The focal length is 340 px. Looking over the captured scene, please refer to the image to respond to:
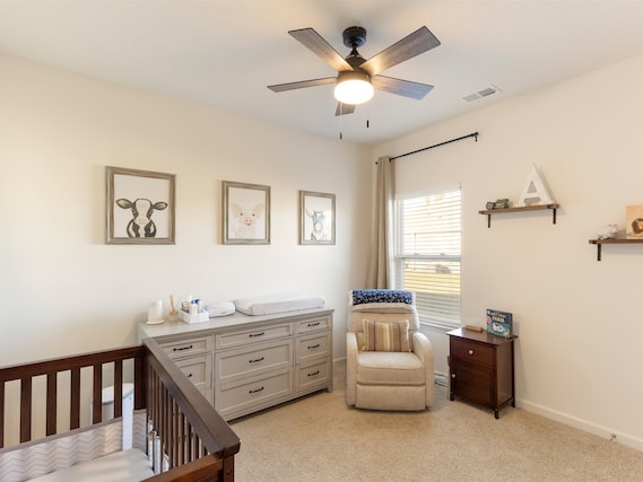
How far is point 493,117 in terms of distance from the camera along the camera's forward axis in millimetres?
3147

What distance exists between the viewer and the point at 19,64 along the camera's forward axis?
94.1 inches

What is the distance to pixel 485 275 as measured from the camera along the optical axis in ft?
10.6

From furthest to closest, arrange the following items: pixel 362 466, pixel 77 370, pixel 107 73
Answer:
1. pixel 107 73
2. pixel 362 466
3. pixel 77 370

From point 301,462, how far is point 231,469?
4.99 feet

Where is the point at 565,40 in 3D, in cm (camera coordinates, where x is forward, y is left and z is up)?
(212, -154, 127)

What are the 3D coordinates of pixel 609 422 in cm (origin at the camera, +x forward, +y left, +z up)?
(245, -211, -133)

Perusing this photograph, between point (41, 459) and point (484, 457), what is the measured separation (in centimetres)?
252

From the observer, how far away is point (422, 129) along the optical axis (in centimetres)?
378

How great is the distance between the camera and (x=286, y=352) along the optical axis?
305 cm

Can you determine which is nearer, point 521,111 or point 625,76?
point 625,76

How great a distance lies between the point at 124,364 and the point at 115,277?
27.8 inches

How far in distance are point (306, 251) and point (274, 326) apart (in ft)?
3.69

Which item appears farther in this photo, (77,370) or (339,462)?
(339,462)

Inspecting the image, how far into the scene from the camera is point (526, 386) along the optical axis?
115 inches

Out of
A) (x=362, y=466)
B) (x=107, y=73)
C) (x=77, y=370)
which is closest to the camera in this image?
(x=77, y=370)

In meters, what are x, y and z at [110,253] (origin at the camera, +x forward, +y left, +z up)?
(2.71, 1.68, -0.10)

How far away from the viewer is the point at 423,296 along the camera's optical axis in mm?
3892

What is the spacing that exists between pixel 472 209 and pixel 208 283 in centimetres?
267

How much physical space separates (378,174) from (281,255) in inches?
63.9

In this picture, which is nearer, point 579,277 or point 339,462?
point 339,462

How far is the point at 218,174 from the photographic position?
10.6 ft

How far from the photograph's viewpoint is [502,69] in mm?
2476
